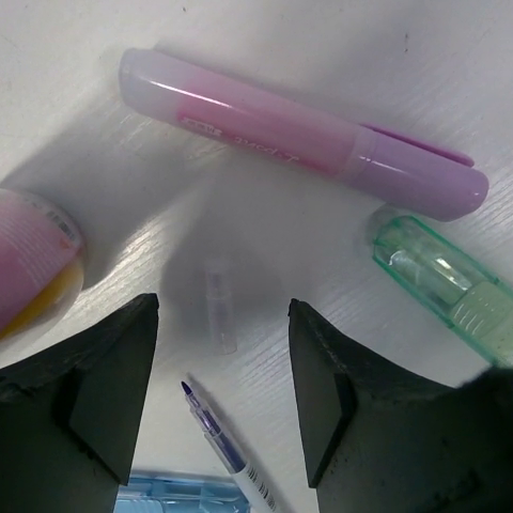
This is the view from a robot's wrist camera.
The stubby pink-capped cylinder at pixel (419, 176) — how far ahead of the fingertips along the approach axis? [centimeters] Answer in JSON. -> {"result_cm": 1.9}
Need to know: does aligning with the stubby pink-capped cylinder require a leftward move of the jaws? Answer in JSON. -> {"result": false}
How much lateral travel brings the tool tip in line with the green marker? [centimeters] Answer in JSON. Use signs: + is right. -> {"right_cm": 9.4}
